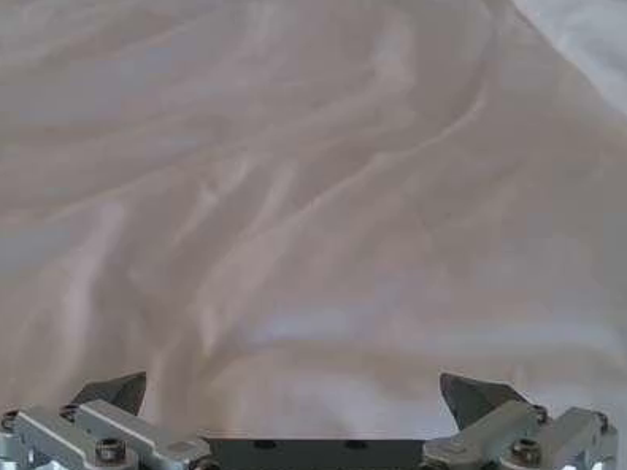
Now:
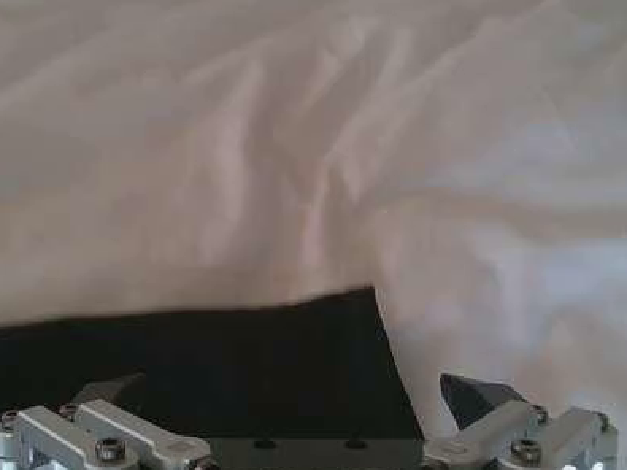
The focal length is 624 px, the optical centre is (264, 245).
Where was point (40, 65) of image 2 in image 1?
out of view
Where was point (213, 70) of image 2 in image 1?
[84, 208]
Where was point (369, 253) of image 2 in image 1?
[208, 410]
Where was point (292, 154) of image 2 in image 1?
[146, 296]
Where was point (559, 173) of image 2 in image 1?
[435, 314]
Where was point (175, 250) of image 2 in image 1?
out of view
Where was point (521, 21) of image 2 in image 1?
[410, 155]
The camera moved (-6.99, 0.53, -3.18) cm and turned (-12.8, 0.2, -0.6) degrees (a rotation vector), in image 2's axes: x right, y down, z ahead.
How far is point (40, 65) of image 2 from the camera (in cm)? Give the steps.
Match in image 1: out of view, so can't triangulate
Depth ≈ 36.1 cm
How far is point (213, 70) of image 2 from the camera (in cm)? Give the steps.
Match in image 1: (84, 208)
Lens distortion: small
Without the rotation = (84, 208) rotated by (12.8, -0.2, 0.6) degrees = (76, 62)
Parallax in x = 76 − 213 = -137 px
Pixels from centre = 76 − 264 = -188 px
Depth = (focal length × move right − pixels from centre × move ahead) ÷ parallax = (624 × (-6.99) − (-188) × (-3.18)) ÷ (-137) = (-4361.76 − 597.84) ÷ (-137) = -4959.6 ÷ (-137) = 36.2 cm
